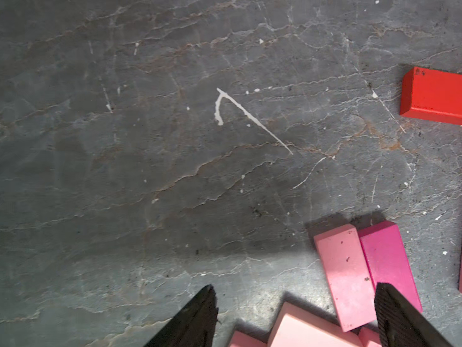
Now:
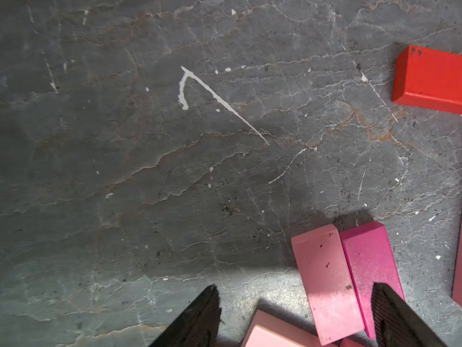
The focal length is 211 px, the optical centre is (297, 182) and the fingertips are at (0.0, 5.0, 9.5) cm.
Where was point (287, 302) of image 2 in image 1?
[310, 294]
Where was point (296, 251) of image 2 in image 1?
[318, 248]
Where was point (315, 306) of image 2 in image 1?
[337, 296]
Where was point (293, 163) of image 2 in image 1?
[314, 170]
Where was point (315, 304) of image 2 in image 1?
[337, 294]
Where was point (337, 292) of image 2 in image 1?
[356, 284]
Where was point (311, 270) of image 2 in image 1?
[333, 264]
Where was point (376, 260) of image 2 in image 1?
[390, 255]
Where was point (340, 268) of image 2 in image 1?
[359, 262]
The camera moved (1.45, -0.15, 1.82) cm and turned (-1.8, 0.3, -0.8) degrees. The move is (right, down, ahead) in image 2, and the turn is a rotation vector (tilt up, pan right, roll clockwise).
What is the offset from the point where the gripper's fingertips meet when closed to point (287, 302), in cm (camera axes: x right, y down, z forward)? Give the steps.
Same point in image 1: (310, 294)
Lens distortion: small
Corrected for the turn = (310, 294) rotated by (1.8, -0.3, 0.8) degrees = (307, 286)
Parallax in x = 307 - 287 = 20 px
Pixels from centre = 307 - 297 = 10 px
Depth = (focal length * move right - pixels from centre * move ahead) / parallax = (211 * 1.45 - 10 * 1.82) / 20 = (305.95 - 18.2) / 20 = 287.75 / 20 = 14.4 cm
Right of the camera ~ -0.7 cm
Down from the camera ~ 7.6 cm
From the fingertips = (right, down, depth) - fingertips = (-0.7, 7.6, 14.4) - (0.0, 5.0, 9.5) = (-0.7, 2.6, 4.9) cm
Between the fingers? no
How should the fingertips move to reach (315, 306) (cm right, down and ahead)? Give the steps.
Same point in image 1: (337, 296)
Lens distortion: small
Corrected for the turn = (337, 296) rotated by (1.8, -0.3, 0.8) degrees = (334, 288)
Parallax in x = 334 - 315 = 19 px
Pixels from centre = 334 - 297 = 37 px
Depth = (focal length * move right - pixels from centre * move ahead) / parallax = (211 * 1.45 - 37 * 1.82) / 19 = (305.95 - 67.34) / 19 = 238.61 / 19 = 12.6 cm
Right of the camera ~ 1.1 cm
Down from the camera ~ 7.0 cm
From the fingertips = (right, down, depth) - fingertips = (1.1, 7.0, 12.6) - (0.0, 5.0, 9.5) = (1.1, 2.0, 3.1) cm
Between the fingers? no
